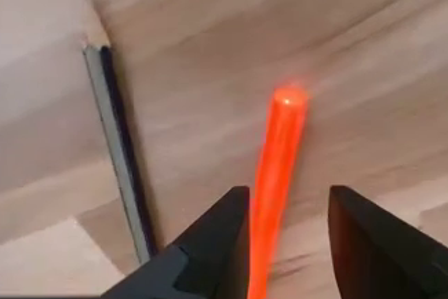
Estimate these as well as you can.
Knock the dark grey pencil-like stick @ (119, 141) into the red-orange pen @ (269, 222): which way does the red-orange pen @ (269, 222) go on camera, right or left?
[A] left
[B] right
[B] right
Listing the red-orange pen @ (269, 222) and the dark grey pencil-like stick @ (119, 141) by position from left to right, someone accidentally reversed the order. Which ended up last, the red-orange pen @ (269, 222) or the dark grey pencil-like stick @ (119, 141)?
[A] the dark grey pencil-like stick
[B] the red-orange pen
[A] the dark grey pencil-like stick
